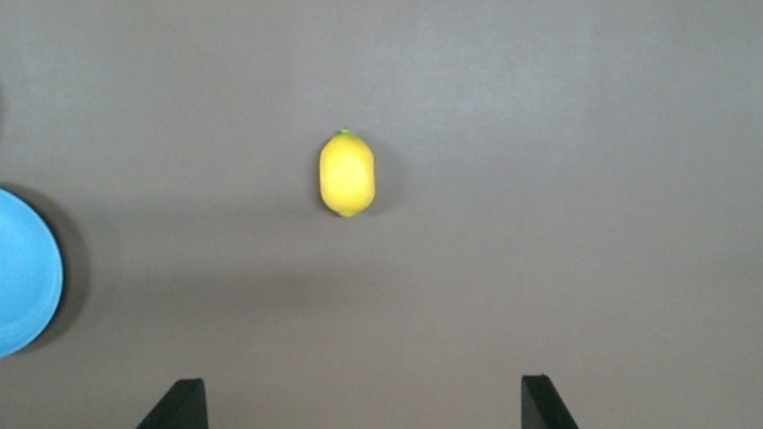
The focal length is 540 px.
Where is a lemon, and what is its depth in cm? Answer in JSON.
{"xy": [346, 158], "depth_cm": 54.2}
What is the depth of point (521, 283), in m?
0.62
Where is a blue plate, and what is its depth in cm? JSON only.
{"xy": [7, 259], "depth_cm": 58.5}
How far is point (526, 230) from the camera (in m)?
0.61
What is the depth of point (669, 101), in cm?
60.7
